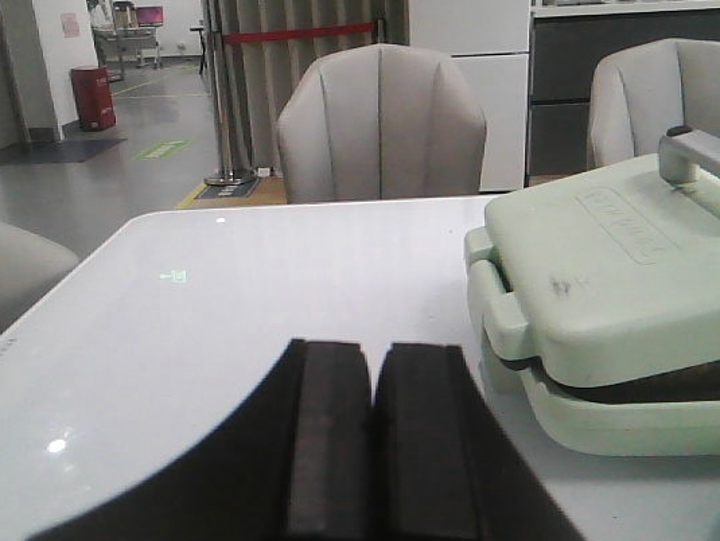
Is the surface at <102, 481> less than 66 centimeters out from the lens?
Yes.
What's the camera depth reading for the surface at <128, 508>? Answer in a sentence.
Seen from the camera, the surface at <128, 508> lies at a depth of 7.1 centimeters.
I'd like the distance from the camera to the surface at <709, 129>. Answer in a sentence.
The surface at <709, 129> sits 130.7 centimeters from the camera.
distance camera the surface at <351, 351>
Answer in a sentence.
In this image, the depth of the surface at <351, 351> is roughly 11.3 centimeters.
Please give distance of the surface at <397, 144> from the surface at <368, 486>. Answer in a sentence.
A straight line from the surface at <397, 144> to the surface at <368, 486> would be 150.1 centimeters long.
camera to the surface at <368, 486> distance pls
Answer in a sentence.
Measured from the camera, the surface at <368, 486> is 8.2 centimeters away.
